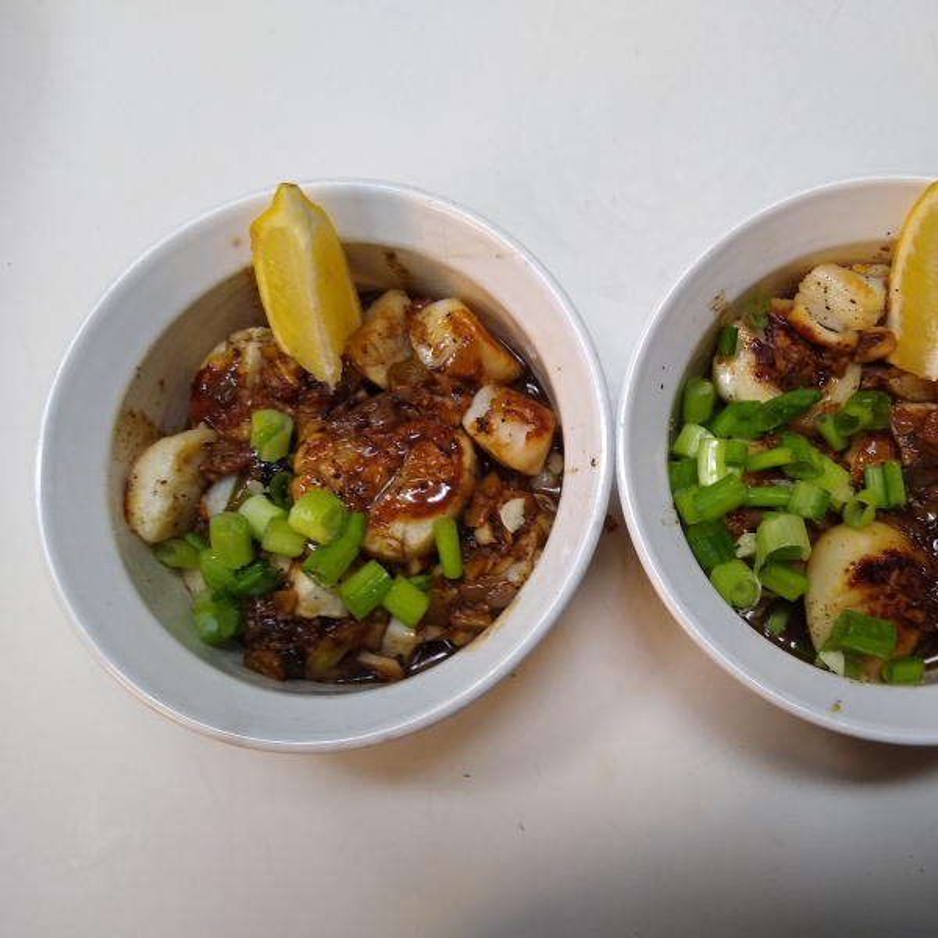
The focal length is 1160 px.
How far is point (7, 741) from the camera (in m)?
0.38
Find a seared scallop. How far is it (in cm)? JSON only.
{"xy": [421, 497], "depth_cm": 33.2}
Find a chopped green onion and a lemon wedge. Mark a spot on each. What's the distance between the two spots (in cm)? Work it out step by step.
Chopped green onion: at (862, 635), depth ≈ 32.1 cm
Lemon wedge: at (305, 282), depth ≈ 32.3 cm
Difference across the image ≈ 18.3 cm
Depth difference = 32.3 - 32.1 = 0.2 cm
Distance = sqrt(difference across the image^2 + depth difference^2) = sqrt(18.3^2 + 0.2^2) = 18.3 cm
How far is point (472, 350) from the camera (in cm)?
34.4
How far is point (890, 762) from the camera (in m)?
0.35
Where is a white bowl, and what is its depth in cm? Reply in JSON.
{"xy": [155, 391], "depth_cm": 35.0}
